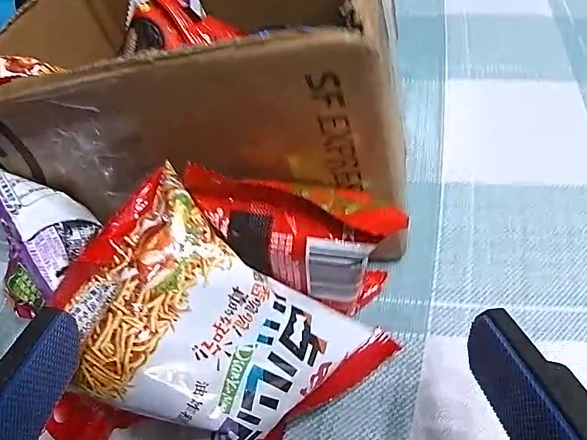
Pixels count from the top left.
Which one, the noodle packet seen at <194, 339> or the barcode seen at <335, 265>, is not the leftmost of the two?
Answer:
the barcode
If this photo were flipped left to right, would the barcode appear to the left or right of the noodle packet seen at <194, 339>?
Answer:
left
